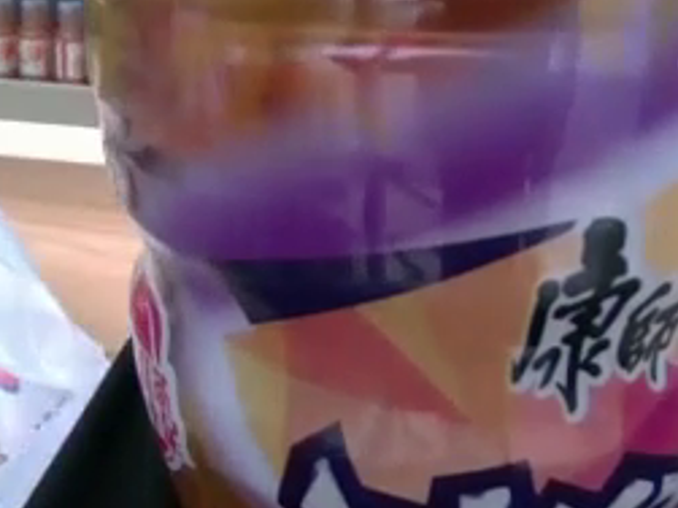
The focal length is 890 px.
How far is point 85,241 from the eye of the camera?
59.8cm

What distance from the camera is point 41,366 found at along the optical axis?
1.294 feet

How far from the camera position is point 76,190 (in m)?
0.581

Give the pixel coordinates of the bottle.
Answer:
(479, 312)

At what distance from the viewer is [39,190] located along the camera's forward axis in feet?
1.931

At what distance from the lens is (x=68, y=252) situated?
0.604m
